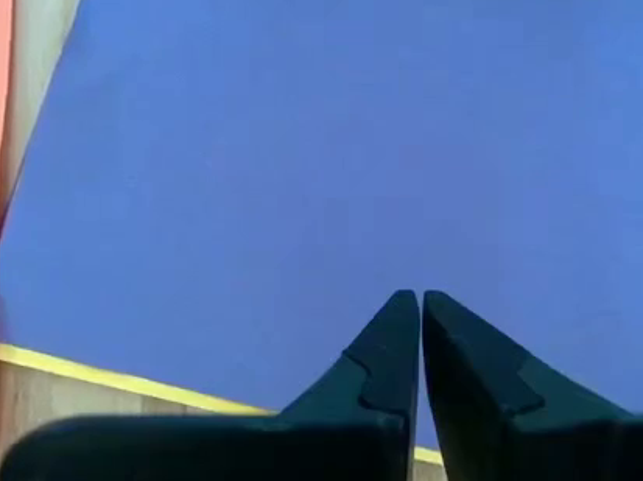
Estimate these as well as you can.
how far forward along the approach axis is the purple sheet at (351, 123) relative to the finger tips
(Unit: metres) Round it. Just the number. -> 0.12
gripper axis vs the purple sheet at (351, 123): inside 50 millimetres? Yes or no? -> Yes
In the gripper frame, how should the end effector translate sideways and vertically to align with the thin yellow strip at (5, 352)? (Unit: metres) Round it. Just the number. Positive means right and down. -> [-0.16, 0.06]
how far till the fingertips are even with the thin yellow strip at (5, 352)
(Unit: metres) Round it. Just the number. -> 0.07
